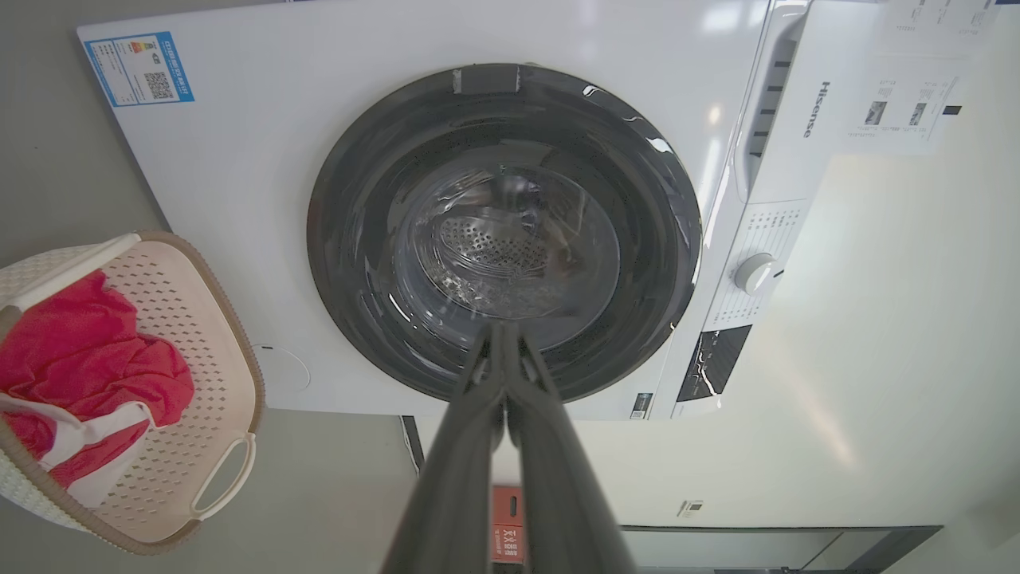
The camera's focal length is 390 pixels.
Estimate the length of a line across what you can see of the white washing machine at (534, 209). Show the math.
Real size ≈ 80.7 cm
Edges: (162, 209), (806, 209)
Apparent size = 806 − 162 = 644 px
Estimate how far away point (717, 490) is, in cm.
138.8
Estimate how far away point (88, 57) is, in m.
0.401
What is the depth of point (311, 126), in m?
0.422
